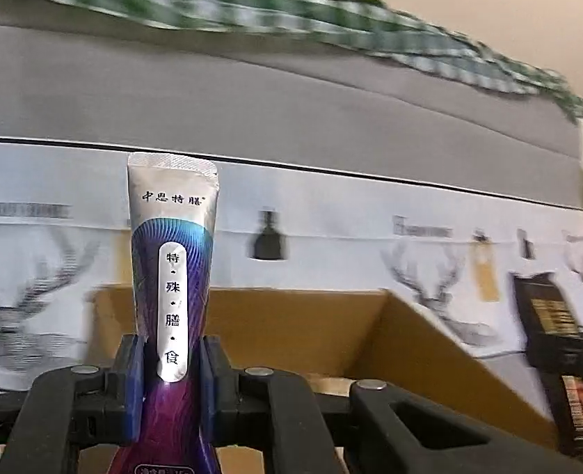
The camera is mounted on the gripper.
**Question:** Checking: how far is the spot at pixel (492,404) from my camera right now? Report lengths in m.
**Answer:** Roughly 0.378 meters.

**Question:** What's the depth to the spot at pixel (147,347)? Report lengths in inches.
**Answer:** Roughly 5.1 inches.

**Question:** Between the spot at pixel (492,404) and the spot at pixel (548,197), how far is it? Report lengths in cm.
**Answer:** Roughly 88.9 centimeters.

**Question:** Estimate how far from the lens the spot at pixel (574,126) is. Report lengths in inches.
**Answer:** Roughly 46.6 inches.

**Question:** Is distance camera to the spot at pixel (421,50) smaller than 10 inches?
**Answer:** No.

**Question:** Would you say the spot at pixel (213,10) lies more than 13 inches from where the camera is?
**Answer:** Yes.

